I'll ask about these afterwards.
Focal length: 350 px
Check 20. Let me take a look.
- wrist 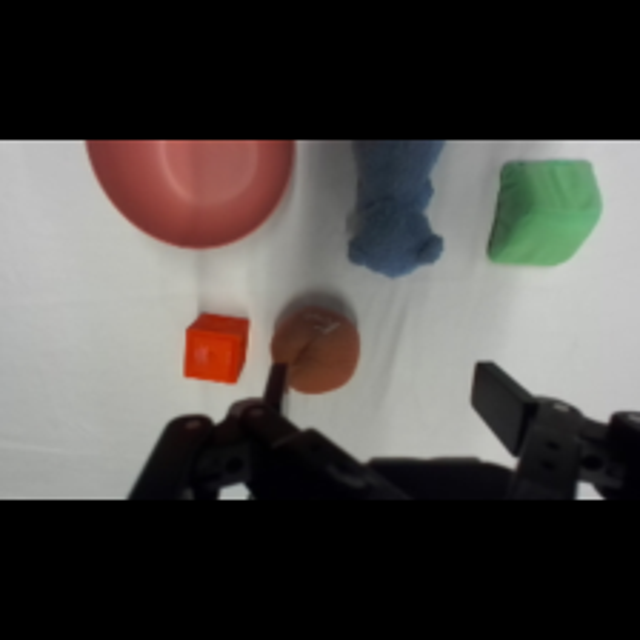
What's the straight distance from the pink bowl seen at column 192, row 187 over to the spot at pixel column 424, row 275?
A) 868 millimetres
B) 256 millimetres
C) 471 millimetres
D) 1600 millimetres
B) 256 millimetres
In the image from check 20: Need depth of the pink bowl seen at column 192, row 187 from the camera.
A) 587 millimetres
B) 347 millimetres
B) 347 millimetres
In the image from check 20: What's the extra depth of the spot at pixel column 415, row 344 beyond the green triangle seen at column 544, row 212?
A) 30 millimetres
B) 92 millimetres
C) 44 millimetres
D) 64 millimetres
B) 92 millimetres
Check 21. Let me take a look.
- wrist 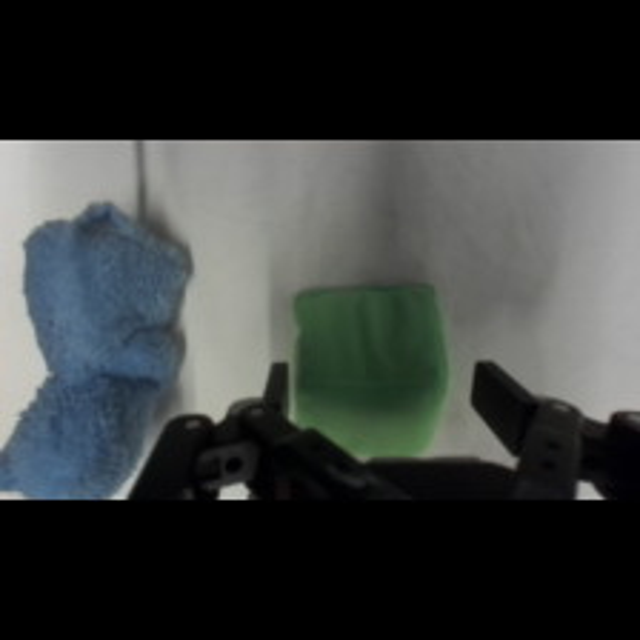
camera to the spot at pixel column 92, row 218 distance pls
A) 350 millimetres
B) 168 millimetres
B) 168 millimetres
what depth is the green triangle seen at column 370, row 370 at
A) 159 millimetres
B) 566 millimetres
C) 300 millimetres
A) 159 millimetres
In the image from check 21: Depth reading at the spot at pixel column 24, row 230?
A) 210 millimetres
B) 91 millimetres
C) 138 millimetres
A) 210 millimetres
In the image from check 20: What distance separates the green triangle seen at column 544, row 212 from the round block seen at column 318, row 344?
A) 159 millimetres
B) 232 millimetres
B) 232 millimetres
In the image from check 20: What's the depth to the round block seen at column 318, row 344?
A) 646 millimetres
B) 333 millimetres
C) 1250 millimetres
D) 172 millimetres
B) 333 millimetres
